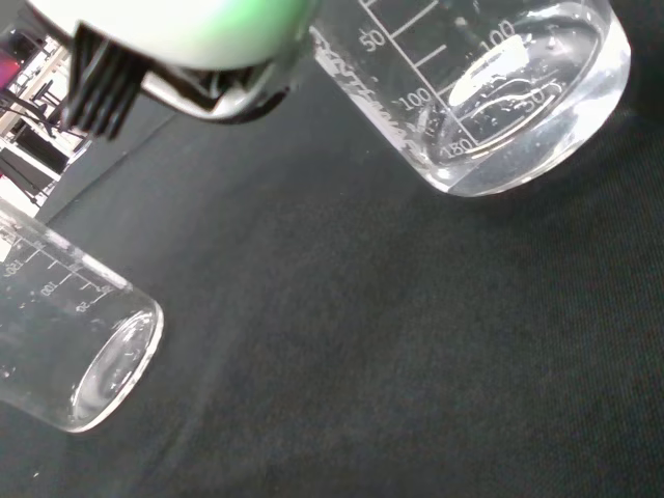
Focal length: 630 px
The surface at <304, 254> is at a depth of 22.0cm.
The estimated depth of the surface at <87, 162> from the camera is 68.5cm.
Going straight from the surface at <87, 162> to the surface at <499, 64> covers 62.5cm.
